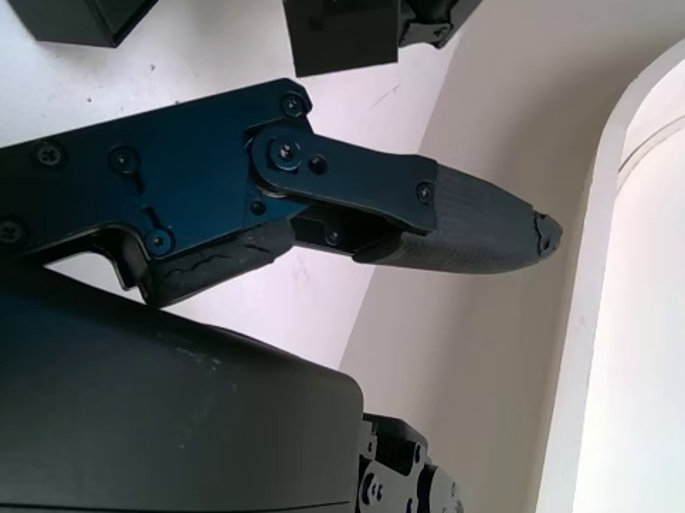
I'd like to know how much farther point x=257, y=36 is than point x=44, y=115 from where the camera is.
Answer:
About 13.7 cm
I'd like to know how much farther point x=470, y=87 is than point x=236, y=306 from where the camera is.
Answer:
About 57.3 cm
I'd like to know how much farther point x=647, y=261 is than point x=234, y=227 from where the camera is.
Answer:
About 73.8 cm
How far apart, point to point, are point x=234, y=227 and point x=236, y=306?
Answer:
About 33.2 cm
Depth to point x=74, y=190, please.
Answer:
About 7.5 cm
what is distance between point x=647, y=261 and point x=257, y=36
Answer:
About 69.8 cm
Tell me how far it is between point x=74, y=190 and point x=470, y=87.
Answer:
About 98.7 cm
